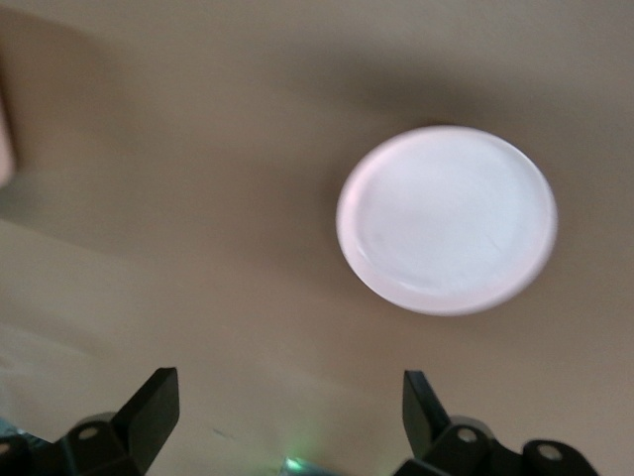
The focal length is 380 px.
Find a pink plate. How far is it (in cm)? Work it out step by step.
Location: (446, 218)
Edges: (336, 221), (558, 221)
Size in the image = 558 − 336 = 222 px
Physical size ≈ 19.1 cm
Depth = focal length × physical size ÷ size in the image = 380 × 19.1 ÷ 222 = 32.7 cm
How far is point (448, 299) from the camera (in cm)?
38.8
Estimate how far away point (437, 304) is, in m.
0.39
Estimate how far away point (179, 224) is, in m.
0.44
